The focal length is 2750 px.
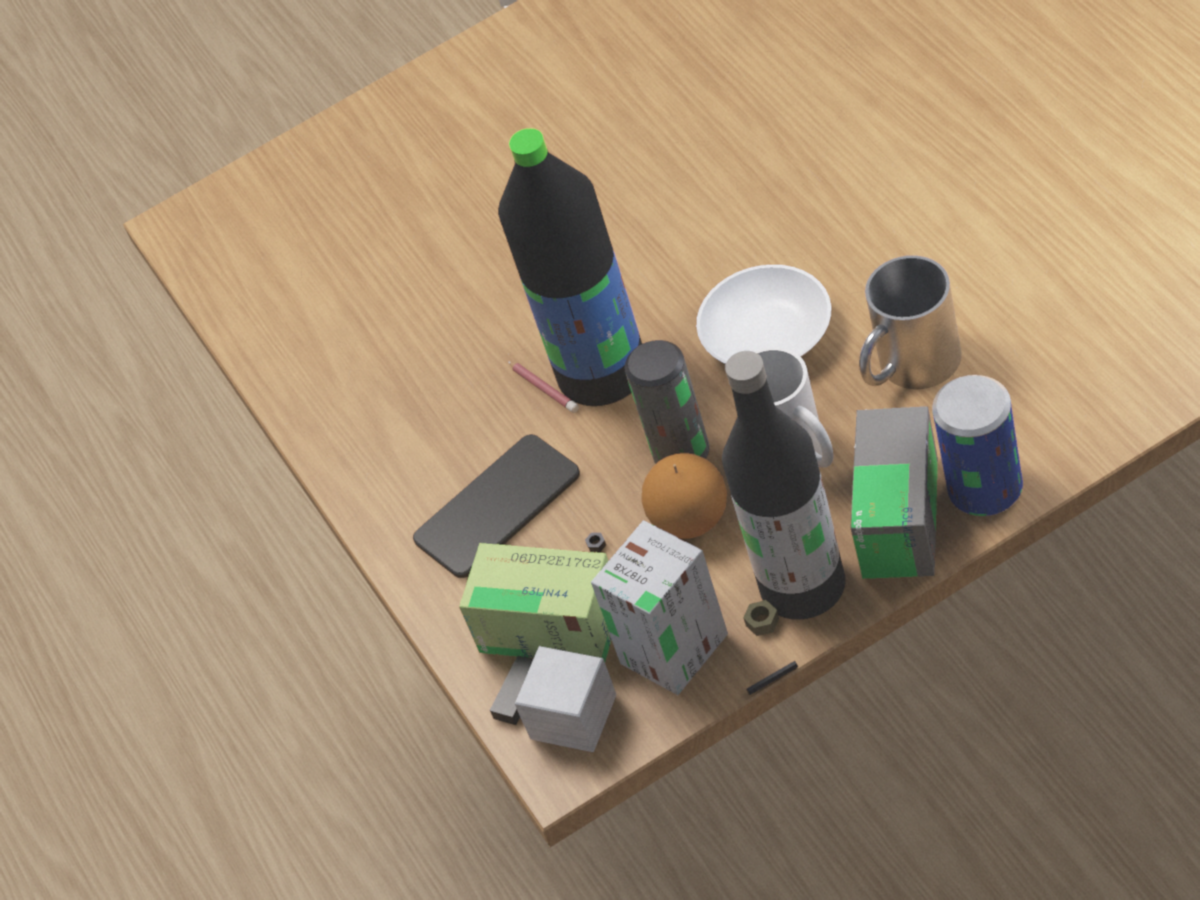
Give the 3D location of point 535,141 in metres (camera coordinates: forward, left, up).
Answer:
(2.353, 0.055, 0.264)

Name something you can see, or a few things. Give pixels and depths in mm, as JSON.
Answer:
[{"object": "bottle", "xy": [568, 272], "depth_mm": 2424}]

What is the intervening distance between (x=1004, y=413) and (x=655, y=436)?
325mm

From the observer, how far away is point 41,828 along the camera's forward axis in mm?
3525

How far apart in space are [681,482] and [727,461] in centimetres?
16.5

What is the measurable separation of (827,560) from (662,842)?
1.067 meters

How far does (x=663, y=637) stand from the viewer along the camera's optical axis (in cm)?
229.0

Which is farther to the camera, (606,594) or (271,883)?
(271,883)

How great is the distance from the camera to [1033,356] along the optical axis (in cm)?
249.6

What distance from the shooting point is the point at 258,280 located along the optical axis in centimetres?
276.3

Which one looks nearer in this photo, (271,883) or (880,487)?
(880,487)

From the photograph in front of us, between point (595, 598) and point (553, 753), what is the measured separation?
0.136 meters

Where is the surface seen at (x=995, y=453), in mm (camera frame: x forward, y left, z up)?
(2329, -335, -3)

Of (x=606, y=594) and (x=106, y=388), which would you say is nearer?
(x=606, y=594)

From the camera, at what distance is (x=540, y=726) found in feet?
7.637

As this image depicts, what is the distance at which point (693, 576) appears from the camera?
2.289m

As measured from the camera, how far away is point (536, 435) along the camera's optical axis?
2.553m

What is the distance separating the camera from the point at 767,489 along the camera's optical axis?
2229 mm
